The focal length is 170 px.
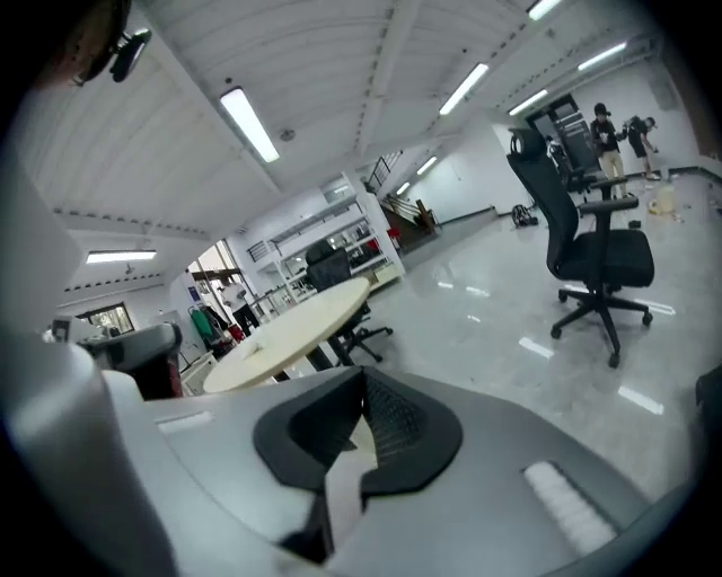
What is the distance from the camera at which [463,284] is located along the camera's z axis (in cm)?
188.6

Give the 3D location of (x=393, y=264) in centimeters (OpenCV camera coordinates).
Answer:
(49.5, -35.5, 314.7)

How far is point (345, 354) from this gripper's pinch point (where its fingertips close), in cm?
112.8

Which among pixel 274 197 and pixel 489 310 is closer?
pixel 489 310

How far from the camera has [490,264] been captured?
198.0 cm

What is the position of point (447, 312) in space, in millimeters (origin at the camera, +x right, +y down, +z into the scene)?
(789, 290, 1564)

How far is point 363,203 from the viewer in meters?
3.280

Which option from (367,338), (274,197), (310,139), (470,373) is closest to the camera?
(470,373)

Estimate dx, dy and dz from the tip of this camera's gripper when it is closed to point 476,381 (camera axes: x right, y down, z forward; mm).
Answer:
(628, 505, 678)

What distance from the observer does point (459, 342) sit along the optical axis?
1.139 metres

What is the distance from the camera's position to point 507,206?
11.631ft

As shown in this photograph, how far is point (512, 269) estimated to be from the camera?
1.553 m

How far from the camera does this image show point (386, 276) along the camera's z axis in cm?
315.7

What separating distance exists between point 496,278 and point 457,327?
32.62 inches

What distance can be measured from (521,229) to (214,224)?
607.3cm

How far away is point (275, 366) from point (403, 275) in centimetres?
331.1

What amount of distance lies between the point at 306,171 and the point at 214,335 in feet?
15.590

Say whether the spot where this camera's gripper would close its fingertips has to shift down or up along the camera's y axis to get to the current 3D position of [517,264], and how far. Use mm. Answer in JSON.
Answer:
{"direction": "up", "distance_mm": 273}

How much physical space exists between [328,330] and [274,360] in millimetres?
180

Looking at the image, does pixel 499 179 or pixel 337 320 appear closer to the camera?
pixel 337 320

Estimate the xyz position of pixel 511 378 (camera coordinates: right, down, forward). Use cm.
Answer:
(76.6, 50.4, 66.7)

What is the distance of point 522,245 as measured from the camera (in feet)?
6.210

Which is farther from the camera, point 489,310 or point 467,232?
point 467,232

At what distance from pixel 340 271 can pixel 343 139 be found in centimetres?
270.9

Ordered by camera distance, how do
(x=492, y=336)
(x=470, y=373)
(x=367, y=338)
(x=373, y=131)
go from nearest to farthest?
1. (x=470, y=373)
2. (x=492, y=336)
3. (x=367, y=338)
4. (x=373, y=131)

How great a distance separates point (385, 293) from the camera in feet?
9.967

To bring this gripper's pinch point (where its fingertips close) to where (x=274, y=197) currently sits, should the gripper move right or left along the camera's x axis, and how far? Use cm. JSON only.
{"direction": "left", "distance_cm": 190.9}
